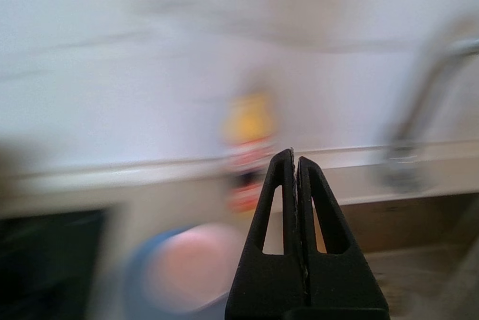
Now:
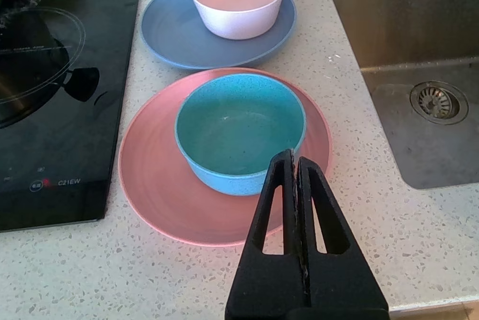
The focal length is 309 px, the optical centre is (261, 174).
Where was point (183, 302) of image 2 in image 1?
out of view
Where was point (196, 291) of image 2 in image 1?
out of view
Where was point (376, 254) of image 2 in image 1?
out of view
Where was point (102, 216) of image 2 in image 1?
out of view
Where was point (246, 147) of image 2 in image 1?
out of view
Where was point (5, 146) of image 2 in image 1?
out of view
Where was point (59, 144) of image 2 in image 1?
out of view
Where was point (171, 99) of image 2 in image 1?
out of view
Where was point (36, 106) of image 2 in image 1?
out of view
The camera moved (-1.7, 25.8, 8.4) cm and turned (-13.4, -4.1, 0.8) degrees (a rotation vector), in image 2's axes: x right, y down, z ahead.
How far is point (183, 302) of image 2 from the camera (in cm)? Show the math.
In image 1: out of view, so can't triangulate
Depth: about 25.0 cm
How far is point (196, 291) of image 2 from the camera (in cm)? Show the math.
In image 1: out of view, so can't triangulate
Depth: about 25.4 cm
